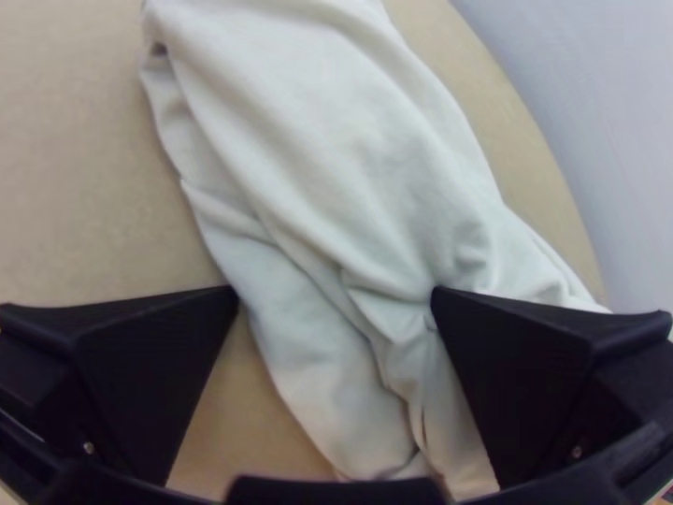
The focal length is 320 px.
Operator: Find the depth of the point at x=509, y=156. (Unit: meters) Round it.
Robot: 0.22 m
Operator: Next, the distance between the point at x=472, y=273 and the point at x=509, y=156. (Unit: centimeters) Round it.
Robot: 17 cm
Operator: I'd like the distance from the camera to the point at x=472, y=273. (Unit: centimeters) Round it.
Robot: 10 cm
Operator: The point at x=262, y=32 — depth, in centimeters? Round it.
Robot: 9 cm
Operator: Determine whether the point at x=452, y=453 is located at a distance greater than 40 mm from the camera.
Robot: yes
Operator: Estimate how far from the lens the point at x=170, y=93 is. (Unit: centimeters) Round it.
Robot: 9 cm
